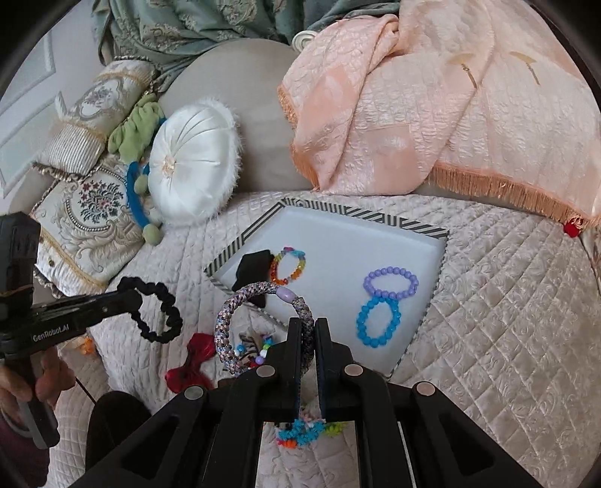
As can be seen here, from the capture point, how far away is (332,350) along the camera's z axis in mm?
85

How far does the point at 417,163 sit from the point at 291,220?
274 mm

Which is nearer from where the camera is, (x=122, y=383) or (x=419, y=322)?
(x=419, y=322)

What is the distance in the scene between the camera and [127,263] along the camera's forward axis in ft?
1.973

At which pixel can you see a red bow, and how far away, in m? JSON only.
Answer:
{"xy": [192, 362], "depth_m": 0.266}

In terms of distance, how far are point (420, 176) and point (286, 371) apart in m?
0.431

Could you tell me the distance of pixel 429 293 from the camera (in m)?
0.262

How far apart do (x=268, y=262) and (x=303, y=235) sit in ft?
0.311

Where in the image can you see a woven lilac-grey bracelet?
(244,312)

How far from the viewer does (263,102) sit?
0.476m

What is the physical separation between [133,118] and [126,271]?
23.92 inches

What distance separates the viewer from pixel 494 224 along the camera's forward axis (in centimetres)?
30.6

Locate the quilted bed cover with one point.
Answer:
(507,319)

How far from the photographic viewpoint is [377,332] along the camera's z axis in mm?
252

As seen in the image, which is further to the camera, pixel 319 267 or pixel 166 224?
pixel 166 224

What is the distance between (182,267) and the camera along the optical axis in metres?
0.468

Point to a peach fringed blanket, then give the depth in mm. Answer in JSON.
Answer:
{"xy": [432, 113], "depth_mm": 290}

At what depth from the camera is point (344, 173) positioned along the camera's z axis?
475 mm

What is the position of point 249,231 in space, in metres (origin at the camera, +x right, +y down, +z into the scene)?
(-0.100, -0.065, 0.425)

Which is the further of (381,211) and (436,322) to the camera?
(381,211)

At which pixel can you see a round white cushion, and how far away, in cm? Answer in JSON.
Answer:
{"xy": [193, 164], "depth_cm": 50.4}

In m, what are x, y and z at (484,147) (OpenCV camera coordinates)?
(0.323, -0.211, 0.274)
